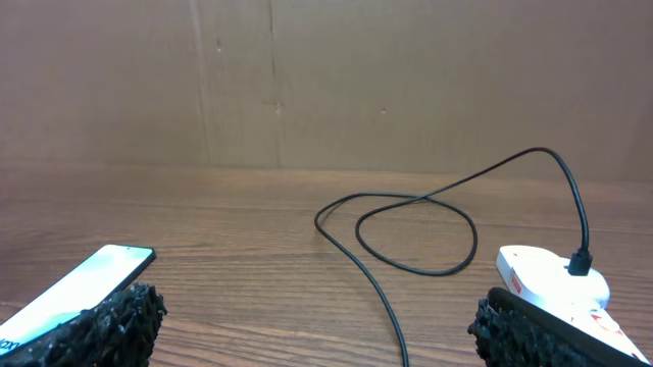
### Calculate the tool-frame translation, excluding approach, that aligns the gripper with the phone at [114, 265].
24.4 cm to the left, then 17.5 cm down

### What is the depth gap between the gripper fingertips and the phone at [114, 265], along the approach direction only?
~23.2 cm

